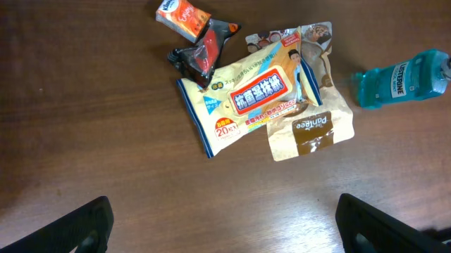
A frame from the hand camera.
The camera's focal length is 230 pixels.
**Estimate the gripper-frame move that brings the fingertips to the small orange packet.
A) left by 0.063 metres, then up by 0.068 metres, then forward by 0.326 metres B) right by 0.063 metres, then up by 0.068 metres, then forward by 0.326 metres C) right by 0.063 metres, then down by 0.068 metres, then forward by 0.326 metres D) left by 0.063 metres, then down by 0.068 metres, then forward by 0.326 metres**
A)

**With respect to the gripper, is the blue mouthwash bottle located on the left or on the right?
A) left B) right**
B)

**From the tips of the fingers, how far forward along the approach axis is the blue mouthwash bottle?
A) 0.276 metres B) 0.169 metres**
A)

